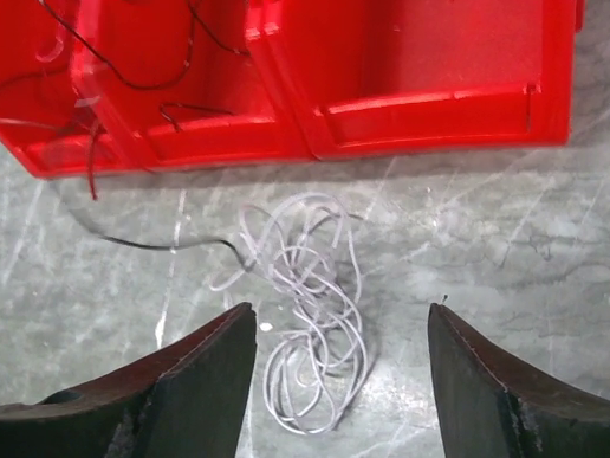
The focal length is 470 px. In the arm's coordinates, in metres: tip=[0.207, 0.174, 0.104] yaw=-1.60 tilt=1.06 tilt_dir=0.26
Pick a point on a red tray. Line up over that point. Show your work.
Red tray: pixel (394, 63)
Going straight down, the gripper lands at: (436, 314)
Gap right in the image ~ -0.020 m
Gap up in the image ~ 0.136 m
Image right, in the arm's axes = (cos(yaw), sin(yaw)) = (cos(-1.60), sin(-1.60)) = (-0.029, -1.000)
Image up, in the arm's axes = (-sin(yaw), cos(yaw)) = (1.000, -0.029)
Move = gap right * image right + gap up * image up = -0.020 * (-0.029, -1.000) + 0.136 * (1.000, -0.029) = (0.137, 0.016) m
Target = tip + move = (0.207, 0.174) + (0.137, 0.016) = (0.344, 0.190) m
Distance to move = sqrt(0.137**2 + 0.016**2) = 0.138 m
Lined up before the move (within 0.02 m)? 0.138 >= 0.02, so no
